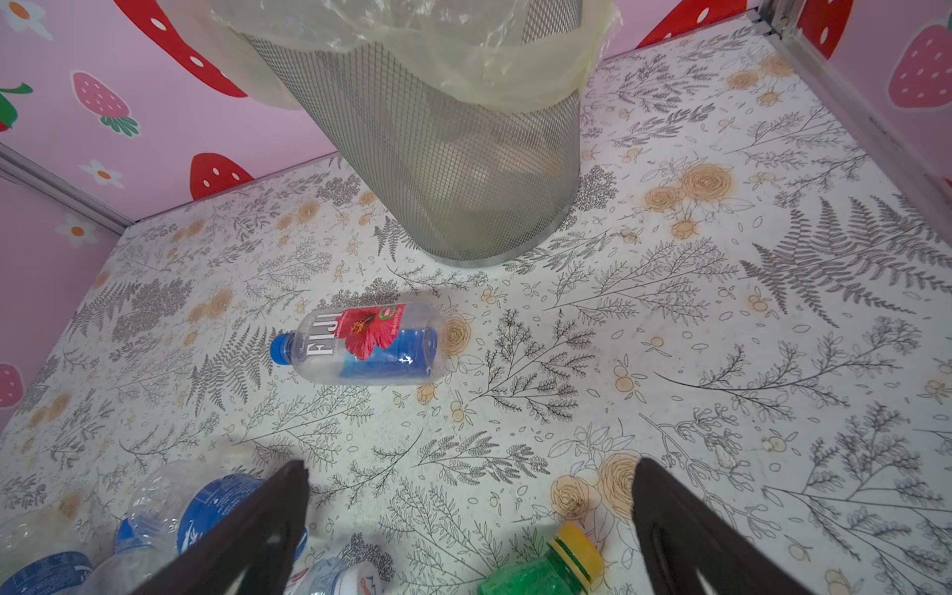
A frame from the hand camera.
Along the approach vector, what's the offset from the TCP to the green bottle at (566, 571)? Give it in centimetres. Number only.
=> 4.9
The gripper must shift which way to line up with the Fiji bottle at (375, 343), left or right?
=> left
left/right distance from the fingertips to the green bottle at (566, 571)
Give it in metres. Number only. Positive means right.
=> 0.058
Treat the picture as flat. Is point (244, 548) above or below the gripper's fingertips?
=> below
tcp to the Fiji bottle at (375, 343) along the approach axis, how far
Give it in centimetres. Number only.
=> 16.6
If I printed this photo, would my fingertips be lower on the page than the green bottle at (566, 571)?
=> no
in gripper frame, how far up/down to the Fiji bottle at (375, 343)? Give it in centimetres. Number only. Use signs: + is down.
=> 7.1
